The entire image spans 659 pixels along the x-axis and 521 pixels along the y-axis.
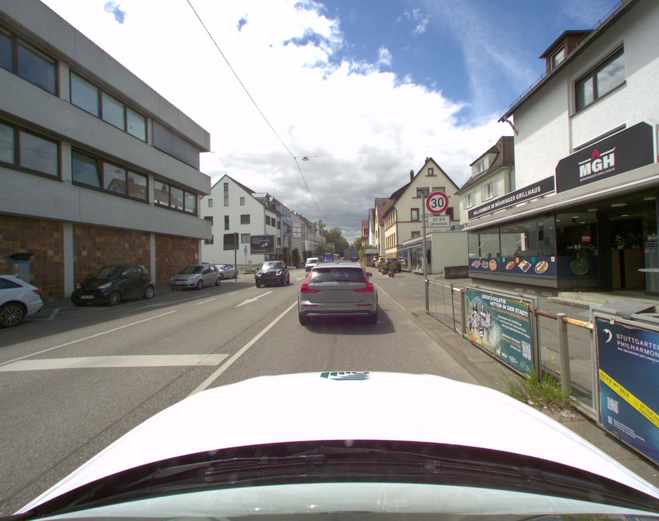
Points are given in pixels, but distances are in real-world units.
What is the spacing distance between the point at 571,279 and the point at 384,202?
49037 millimetres

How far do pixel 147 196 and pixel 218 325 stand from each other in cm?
1556

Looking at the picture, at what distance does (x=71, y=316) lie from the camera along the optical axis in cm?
985

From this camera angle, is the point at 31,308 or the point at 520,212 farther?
the point at 520,212

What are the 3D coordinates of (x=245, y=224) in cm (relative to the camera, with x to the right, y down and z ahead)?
(-1419, -605, 5167)

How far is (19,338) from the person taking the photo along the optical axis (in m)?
6.91

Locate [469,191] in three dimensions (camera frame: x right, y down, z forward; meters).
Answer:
(13.67, -6.60, 28.58)

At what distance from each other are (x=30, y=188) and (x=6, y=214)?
4.00 feet

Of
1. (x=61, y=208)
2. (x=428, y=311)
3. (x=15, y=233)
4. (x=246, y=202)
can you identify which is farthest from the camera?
(x=246, y=202)

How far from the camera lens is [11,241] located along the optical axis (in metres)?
11.9

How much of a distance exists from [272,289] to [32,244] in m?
9.90

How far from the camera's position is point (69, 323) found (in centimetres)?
864

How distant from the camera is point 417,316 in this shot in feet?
25.0

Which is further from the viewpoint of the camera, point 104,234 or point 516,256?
point 104,234

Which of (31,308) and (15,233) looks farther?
(15,233)

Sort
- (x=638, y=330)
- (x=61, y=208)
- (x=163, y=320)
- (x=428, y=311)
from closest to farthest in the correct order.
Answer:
(x=638, y=330) → (x=428, y=311) → (x=163, y=320) → (x=61, y=208)

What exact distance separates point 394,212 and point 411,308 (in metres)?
30.6

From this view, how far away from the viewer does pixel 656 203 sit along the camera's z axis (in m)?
5.77

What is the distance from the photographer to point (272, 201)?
5629cm

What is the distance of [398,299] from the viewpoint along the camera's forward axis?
10.9m

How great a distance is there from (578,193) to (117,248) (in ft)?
66.6

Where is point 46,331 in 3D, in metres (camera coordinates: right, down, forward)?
(-6.85, 1.71, 7.59)

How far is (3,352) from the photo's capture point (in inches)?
227
